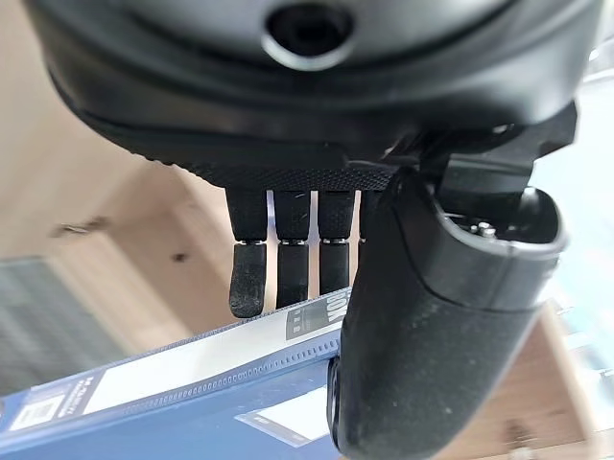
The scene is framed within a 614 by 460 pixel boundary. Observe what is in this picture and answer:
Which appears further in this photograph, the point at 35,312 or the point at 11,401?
the point at 35,312

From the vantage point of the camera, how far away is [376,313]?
7.1cm

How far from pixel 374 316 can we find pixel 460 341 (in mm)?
19

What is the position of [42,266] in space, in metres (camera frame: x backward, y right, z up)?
(-0.557, -0.536, -0.052)

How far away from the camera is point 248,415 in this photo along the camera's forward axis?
115 mm

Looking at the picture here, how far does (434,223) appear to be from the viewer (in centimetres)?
5.4

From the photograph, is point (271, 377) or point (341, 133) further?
point (271, 377)

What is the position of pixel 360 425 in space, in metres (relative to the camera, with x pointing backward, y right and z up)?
(-0.082, 0.011, -0.052)

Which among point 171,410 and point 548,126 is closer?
point 548,126

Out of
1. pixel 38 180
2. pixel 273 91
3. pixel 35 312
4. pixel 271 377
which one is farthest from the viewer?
pixel 35 312

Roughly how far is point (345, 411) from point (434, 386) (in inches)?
1.16

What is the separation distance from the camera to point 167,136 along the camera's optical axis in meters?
0.062

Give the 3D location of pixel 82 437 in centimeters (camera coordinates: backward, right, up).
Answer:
(-11.0, -9.1, -7.6)

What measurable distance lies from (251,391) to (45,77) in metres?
0.366

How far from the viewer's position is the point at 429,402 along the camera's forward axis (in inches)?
2.85

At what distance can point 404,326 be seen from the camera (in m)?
0.065

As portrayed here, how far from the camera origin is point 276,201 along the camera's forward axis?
13.9 centimetres

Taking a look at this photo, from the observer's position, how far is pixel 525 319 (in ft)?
0.200

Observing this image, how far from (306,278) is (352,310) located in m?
0.077

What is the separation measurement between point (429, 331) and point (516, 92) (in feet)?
0.156

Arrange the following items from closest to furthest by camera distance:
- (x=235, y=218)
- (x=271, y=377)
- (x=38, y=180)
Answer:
(x=271, y=377) < (x=235, y=218) < (x=38, y=180)

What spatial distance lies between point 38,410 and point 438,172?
179mm

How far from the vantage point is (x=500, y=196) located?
0.057 m
